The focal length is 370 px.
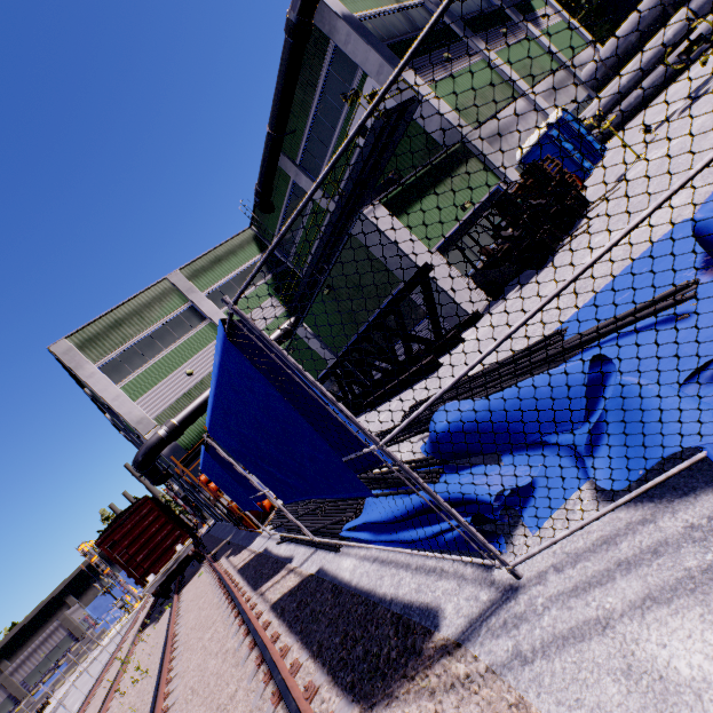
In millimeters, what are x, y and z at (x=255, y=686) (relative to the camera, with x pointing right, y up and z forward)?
(-1306, -4252, 4723)

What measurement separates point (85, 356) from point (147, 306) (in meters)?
4.73

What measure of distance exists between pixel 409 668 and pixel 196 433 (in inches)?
864

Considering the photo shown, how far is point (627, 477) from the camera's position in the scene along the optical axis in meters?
2.48

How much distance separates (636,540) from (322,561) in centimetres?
551

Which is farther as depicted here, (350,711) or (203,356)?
(203,356)

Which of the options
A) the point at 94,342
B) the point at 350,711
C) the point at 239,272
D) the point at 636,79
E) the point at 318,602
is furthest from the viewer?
the point at 239,272

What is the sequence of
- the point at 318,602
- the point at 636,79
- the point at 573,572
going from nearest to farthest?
1. the point at 573,572
2. the point at 318,602
3. the point at 636,79

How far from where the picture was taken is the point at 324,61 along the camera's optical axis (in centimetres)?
1774

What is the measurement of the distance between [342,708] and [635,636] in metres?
2.50

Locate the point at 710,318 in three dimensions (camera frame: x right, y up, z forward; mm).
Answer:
(3121, 335, 3264)

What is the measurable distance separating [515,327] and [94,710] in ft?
64.1

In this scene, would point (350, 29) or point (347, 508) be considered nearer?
point (347, 508)

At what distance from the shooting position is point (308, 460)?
146 inches

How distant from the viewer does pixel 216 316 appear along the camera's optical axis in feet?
83.6

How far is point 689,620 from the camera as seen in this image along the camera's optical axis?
1.92 meters

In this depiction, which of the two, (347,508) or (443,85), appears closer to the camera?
(347,508)

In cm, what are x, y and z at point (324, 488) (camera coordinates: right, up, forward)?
(-36, -146, 405)

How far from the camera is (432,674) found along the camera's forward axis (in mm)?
2866

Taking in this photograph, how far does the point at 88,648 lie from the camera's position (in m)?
50.3

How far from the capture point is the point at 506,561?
2.83 metres

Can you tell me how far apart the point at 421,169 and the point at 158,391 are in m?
19.3

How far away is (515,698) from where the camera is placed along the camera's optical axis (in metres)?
2.30
